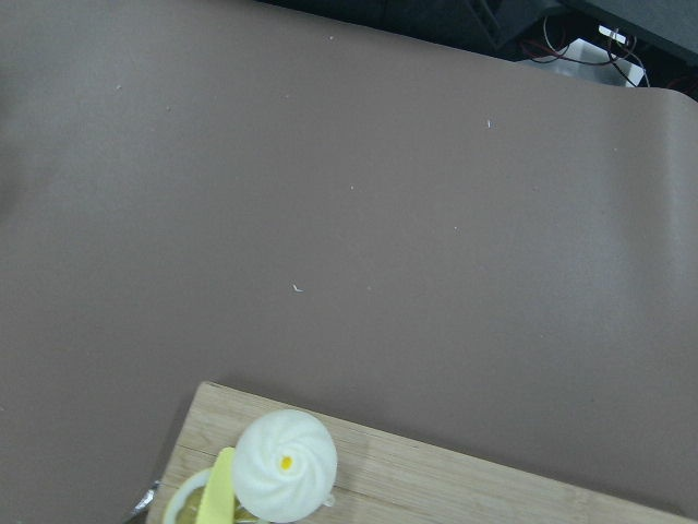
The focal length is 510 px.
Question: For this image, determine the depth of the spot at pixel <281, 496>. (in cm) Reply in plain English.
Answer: In this image, the depth of the spot at pixel <281, 496> is roughly 26.7 cm.

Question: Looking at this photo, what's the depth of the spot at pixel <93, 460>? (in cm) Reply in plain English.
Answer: Measured from the camera, the spot at pixel <93, 460> is 31.3 cm away.

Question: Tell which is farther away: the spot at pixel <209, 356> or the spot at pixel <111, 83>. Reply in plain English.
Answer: Out of the spot at pixel <209, 356> and the spot at pixel <111, 83>, the one further from the camera is the spot at pixel <111, 83>.

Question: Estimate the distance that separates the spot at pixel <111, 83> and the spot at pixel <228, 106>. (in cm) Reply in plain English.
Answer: A straight line from the spot at pixel <111, 83> to the spot at pixel <228, 106> would be 10.0 cm long.

